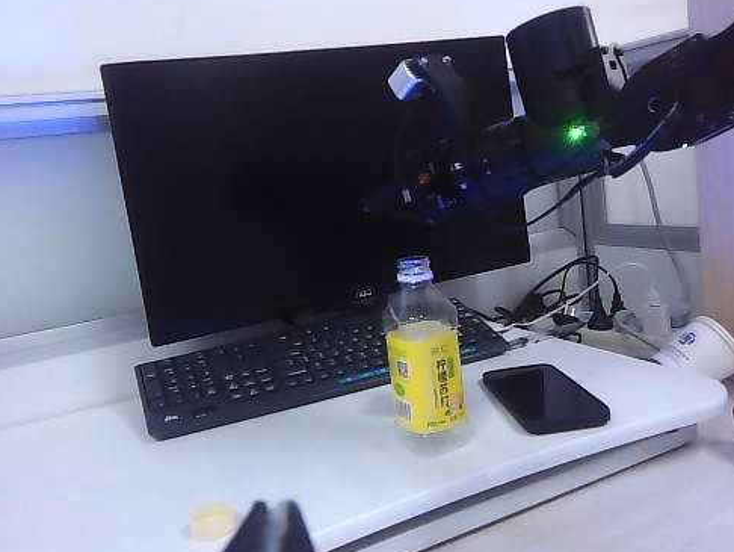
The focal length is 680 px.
Question: Someone told to hand over the right one of the black phone and the plastic bottle at pixel column 419, row 315, as seen in this photo, gives the black phone. Was that wrong?
Answer: no

Question: Horizontally speaking, is the black phone between the plastic bottle at pixel column 419, row 315 and the left edge of the image?
Answer: no

